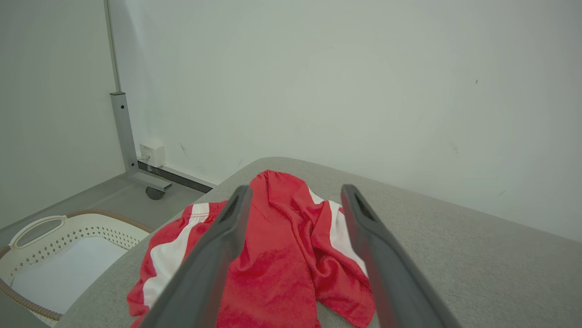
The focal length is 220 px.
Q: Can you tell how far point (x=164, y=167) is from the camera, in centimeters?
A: 95.1
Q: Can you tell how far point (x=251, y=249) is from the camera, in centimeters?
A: 22.1
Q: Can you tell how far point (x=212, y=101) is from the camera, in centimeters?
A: 77.0
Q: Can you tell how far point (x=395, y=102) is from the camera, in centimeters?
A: 58.1
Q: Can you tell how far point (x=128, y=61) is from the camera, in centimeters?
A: 84.0
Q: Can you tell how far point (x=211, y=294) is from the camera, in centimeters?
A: 6.2
